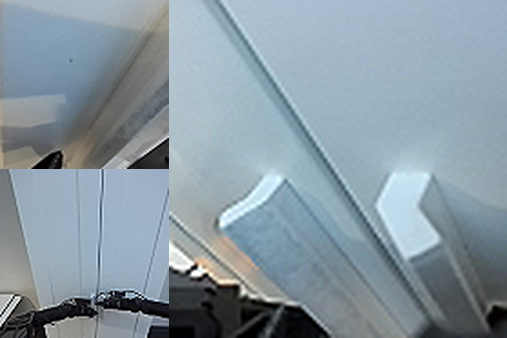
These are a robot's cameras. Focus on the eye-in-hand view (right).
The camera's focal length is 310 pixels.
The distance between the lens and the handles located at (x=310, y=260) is 14.6 cm.
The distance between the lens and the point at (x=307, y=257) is 14.4 cm.
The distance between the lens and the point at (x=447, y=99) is 7.5 cm.
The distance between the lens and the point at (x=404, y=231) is 8.4 cm.
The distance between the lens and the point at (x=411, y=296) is 15.9 cm.
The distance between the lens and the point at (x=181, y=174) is 21.2 cm.
